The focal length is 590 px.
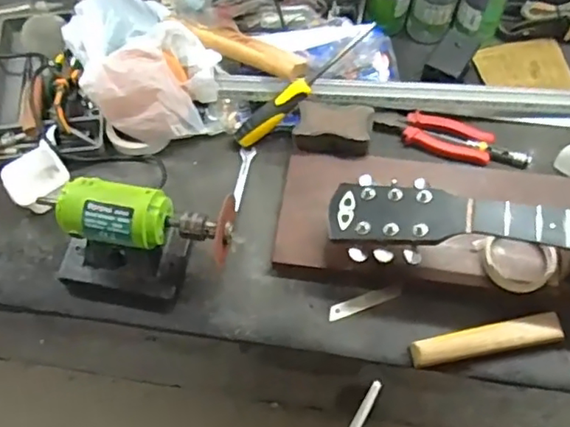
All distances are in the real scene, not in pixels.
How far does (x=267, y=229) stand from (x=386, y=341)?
0.699ft

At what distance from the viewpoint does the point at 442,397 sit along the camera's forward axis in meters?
1.391

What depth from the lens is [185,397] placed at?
1.507 m

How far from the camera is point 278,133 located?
85.8 cm

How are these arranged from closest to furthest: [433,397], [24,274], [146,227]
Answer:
[146,227]
[24,274]
[433,397]

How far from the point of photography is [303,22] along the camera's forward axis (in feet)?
2.972

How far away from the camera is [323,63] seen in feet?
2.684

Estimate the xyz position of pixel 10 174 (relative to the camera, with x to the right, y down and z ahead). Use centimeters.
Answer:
(-36.9, -5.3, 81.0)

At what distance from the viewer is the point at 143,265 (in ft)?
2.458

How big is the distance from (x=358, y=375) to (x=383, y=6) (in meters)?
0.930

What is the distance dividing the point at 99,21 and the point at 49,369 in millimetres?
973

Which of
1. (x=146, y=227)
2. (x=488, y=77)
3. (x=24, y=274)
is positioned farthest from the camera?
(x=488, y=77)

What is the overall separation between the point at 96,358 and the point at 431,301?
1017 millimetres

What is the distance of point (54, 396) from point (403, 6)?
1.228 m

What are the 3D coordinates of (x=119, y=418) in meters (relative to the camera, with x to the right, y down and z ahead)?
(-0.416, 0.519, 1.508)

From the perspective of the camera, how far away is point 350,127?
2.624ft

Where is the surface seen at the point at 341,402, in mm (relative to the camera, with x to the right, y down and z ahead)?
(145, 482, 1498)

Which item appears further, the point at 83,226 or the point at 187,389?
the point at 187,389

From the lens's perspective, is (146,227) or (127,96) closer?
(146,227)

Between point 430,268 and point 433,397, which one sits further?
point 433,397

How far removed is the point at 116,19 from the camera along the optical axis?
83.0 centimetres

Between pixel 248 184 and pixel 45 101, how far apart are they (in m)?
0.334

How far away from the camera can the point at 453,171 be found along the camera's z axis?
2.616 ft
